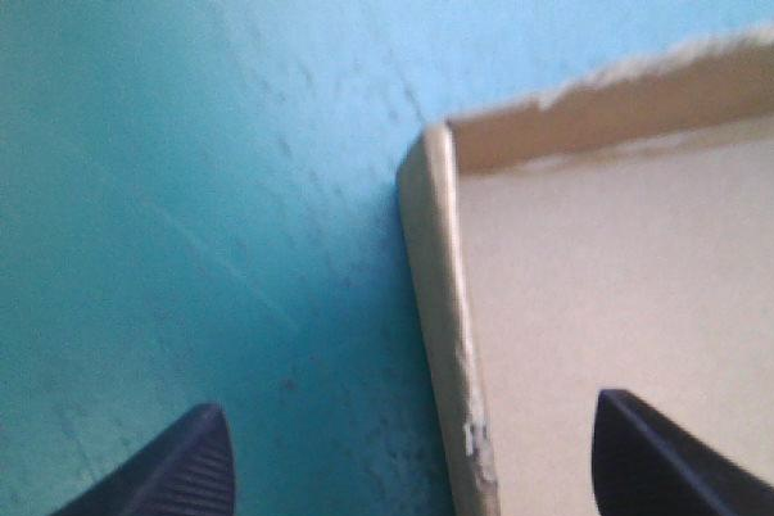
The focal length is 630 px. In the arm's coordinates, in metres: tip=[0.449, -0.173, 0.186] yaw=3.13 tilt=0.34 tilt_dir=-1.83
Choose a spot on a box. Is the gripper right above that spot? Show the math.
Box: at (614, 230)
Going straight down, the gripper lands at: (385, 359)
Error right in the picture: about 0.081 m
Error up in the picture: about 0.043 m
Picture right, in the arm's axes = (cos(yaw), sin(yaw)) = (cos(3.13), sin(3.13)) = (-1.000, 0.012)
Picture up, in the arm's axes = (-sin(yaw), cos(yaw)) = (-0.012, -1.000)
Move = error right * picture right + error up * picture up = 0.081 * (-1.000, 0.012) + 0.043 * (-0.012, -1.000) = (-0.082, -0.042) m
New position = tip + move = (0.449, -0.173) + (-0.082, -0.042) = (0.367, -0.215) m
Length of the move = sqrt((-0.082)^2 + (-0.042)^2) = 0.092 m
Lined up (within 0.02 m)? 0.092 >= 0.02, so no
